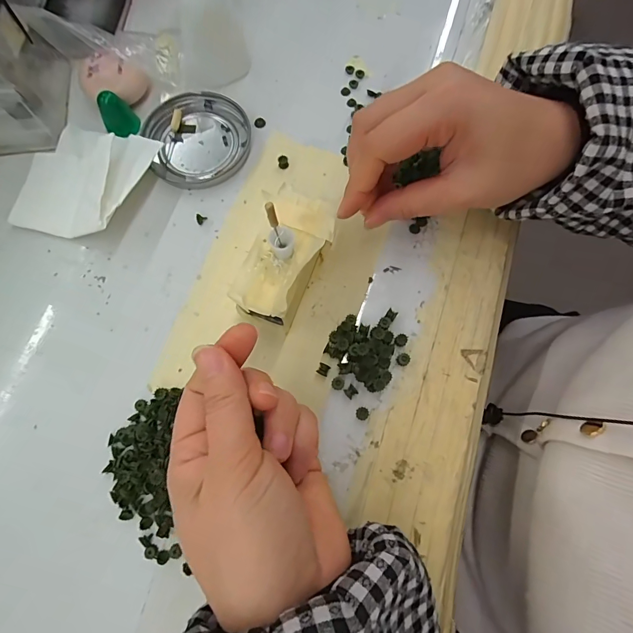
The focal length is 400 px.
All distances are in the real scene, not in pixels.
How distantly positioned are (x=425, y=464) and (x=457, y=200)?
152 mm

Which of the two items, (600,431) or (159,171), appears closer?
(600,431)

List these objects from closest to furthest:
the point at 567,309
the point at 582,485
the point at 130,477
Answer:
1. the point at 582,485
2. the point at 130,477
3. the point at 567,309

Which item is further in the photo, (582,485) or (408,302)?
(408,302)

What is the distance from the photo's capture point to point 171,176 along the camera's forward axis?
0.939ft

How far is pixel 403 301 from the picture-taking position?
26.0cm

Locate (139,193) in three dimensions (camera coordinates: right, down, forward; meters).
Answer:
(-0.124, -0.087, 0.279)

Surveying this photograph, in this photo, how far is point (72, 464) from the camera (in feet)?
0.759

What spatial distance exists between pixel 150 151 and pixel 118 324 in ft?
0.404

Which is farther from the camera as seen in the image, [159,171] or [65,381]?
[159,171]

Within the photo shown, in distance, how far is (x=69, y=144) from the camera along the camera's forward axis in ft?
0.959

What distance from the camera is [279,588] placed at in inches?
5.51

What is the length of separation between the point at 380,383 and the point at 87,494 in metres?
0.181

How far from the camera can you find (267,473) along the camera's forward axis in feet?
0.516

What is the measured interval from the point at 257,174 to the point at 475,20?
0.230 metres

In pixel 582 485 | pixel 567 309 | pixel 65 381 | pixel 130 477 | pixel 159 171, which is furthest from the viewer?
pixel 567 309

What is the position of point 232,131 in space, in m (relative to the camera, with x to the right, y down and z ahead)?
(-0.064, -0.140, 0.299)

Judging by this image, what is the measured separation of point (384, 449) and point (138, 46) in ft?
1.091

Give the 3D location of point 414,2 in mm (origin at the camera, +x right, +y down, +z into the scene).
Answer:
(83, -268, 337)

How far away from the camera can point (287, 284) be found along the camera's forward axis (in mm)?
230

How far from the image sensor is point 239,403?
0.171m

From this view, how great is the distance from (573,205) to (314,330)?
16.5 cm

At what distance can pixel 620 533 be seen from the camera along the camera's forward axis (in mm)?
164
